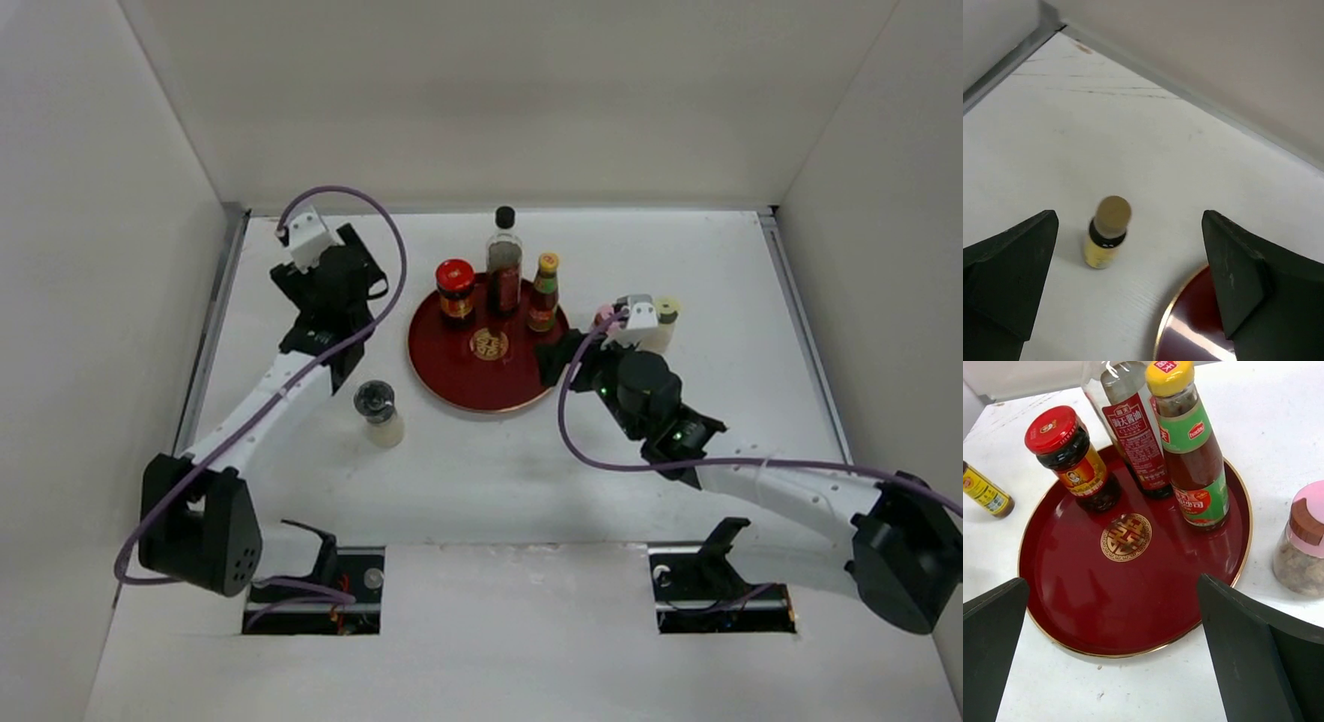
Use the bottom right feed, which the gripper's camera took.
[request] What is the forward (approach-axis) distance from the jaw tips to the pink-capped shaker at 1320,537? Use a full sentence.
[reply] The gripper's remaining advance to be level with the pink-capped shaker at 1320,537 is 4.7 centimeters.
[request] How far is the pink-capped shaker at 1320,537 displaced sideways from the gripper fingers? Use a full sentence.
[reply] Laterally, the pink-capped shaker at 1320,537 lies away from the gripper tips by 13.8 centimeters to the right.
